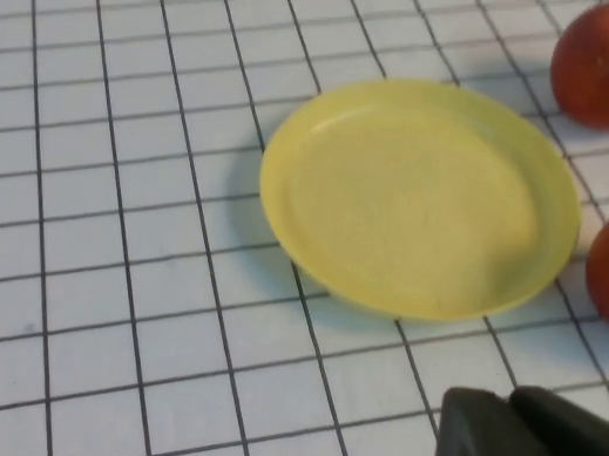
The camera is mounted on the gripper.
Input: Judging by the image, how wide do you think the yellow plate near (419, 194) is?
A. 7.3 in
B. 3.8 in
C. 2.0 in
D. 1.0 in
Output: A.
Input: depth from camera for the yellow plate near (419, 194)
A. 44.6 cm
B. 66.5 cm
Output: A.
